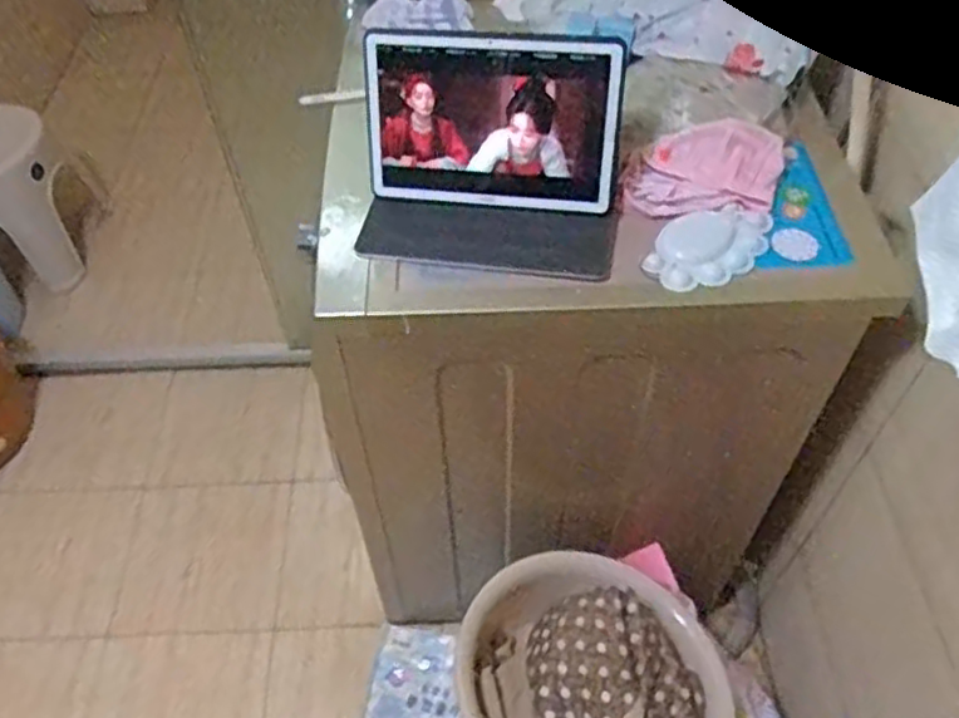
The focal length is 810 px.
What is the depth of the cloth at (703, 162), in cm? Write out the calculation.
Endpoints: (623, 172), (784, 165)
Actual size ~ 17.6 cm
Apparent size = sqrt((784 - 623)**2 + (172 - 165)**2) = 161 px
Distance = focal length * actual size / apparent size = 810 * 17.6 / 161 = 88.5 cm
